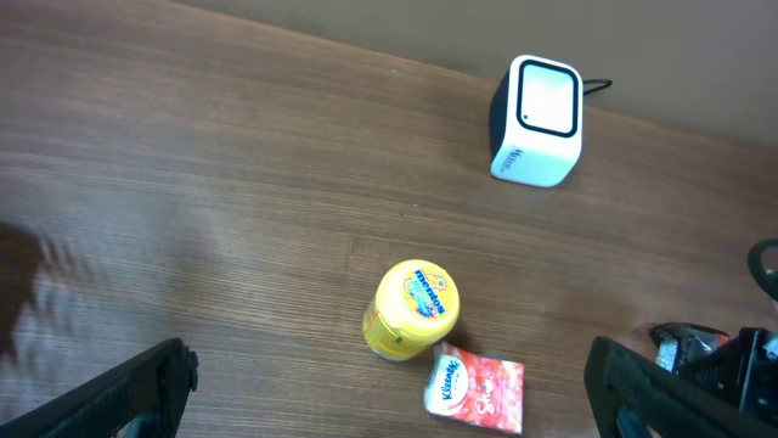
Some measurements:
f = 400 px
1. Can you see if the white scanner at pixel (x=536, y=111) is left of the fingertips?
No
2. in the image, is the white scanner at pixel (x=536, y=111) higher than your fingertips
Yes
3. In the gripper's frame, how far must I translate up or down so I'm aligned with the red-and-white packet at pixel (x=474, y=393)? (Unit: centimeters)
18 cm down
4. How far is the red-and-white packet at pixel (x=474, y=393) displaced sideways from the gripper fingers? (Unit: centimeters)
7 cm right
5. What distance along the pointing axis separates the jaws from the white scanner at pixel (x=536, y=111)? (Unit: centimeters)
36 cm
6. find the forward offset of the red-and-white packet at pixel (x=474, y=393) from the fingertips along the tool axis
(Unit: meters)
0.14 m
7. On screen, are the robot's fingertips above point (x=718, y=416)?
Yes
